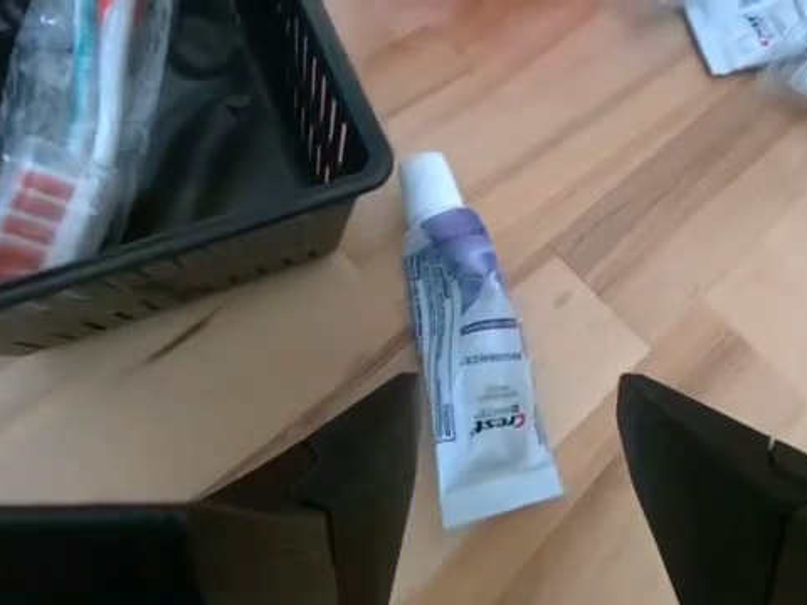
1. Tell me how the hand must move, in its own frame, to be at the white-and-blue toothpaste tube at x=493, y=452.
0.5 cm left; 2.5 cm down; 1.9 cm forward.
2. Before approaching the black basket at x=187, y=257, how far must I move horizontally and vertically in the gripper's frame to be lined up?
6.8 cm left; 2.7 cm up.
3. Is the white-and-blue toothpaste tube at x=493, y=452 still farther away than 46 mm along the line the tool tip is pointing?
No.
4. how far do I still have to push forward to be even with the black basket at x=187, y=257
1.0 cm.
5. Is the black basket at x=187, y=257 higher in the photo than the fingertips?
Yes.
